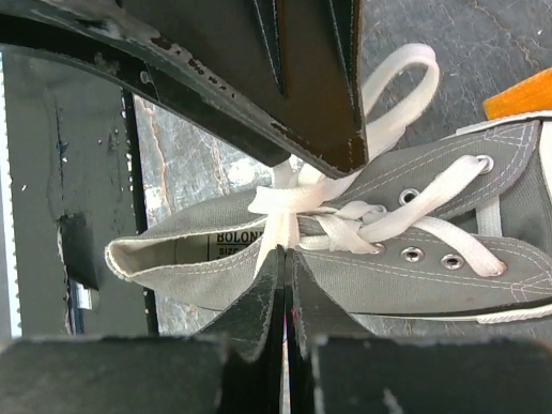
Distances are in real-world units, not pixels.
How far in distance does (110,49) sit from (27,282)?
10.24 inches

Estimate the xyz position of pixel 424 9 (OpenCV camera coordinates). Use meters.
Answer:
(0.083, -0.111, 0.228)

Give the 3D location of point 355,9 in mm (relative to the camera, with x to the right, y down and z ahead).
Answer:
(20, -51, 105)

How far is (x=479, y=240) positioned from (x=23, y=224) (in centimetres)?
32.3

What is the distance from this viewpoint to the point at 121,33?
79 millimetres

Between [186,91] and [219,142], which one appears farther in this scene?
[219,142]

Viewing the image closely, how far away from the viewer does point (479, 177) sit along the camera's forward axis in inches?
6.54

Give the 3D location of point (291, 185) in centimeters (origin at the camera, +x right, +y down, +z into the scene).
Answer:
(0.6, -0.8, 15.6)

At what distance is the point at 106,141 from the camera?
30.7cm

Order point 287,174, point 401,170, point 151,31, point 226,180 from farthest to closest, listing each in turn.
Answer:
point 226,180, point 401,170, point 287,174, point 151,31

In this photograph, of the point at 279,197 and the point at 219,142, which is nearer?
the point at 279,197

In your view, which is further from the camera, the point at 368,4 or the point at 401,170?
the point at 368,4

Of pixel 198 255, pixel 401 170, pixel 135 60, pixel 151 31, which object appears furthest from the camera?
pixel 198 255

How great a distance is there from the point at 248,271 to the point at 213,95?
117 millimetres

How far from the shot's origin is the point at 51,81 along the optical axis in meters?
0.330

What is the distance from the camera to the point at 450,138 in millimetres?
183

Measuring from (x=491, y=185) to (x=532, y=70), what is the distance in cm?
8.5

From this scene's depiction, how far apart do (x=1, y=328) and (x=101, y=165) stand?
0.153m

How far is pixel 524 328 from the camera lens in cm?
19.9

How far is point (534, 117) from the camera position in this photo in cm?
17.6

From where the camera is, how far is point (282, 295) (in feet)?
0.340

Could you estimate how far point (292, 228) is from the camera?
0.155 meters
